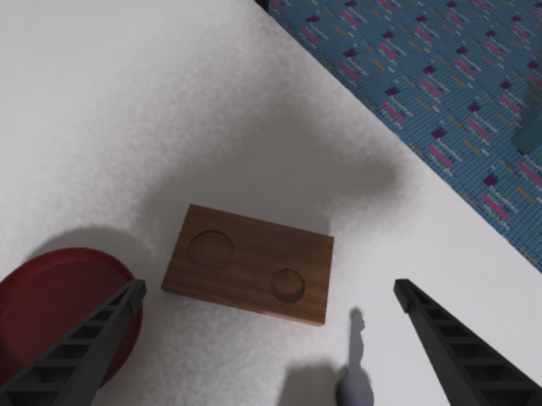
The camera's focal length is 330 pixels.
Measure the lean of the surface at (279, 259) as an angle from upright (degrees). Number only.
90
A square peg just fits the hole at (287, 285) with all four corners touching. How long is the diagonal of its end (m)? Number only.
0.019
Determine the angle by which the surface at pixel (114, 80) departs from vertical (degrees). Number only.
90
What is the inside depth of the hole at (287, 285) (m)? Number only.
0.004
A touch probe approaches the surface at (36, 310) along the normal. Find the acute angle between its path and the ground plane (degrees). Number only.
90
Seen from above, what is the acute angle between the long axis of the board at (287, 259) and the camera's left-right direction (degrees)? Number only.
11
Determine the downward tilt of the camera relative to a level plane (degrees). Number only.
62
